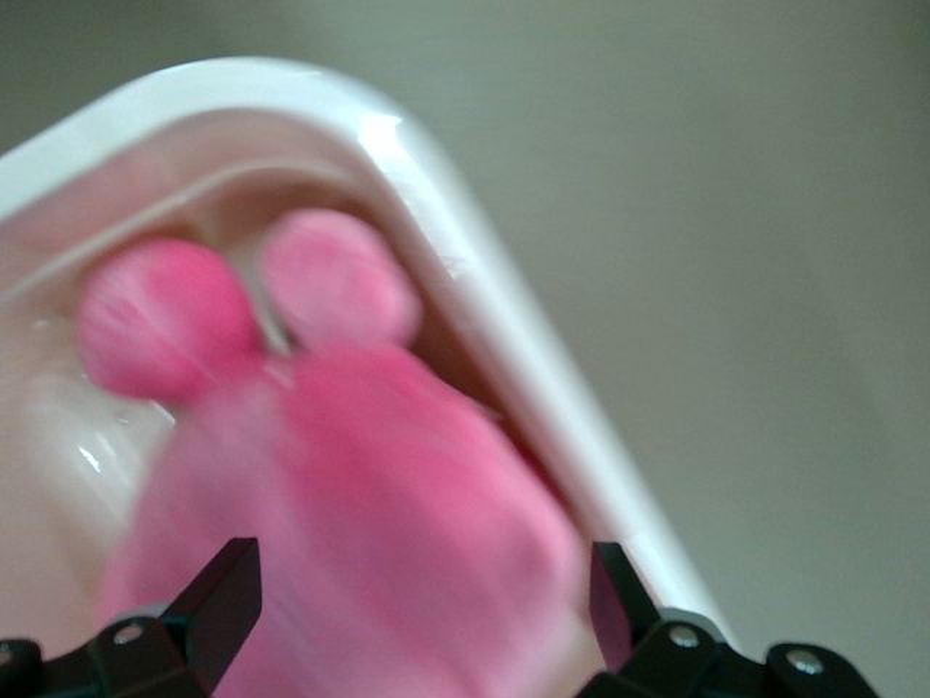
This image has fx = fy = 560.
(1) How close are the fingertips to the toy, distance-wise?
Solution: 0.030m.
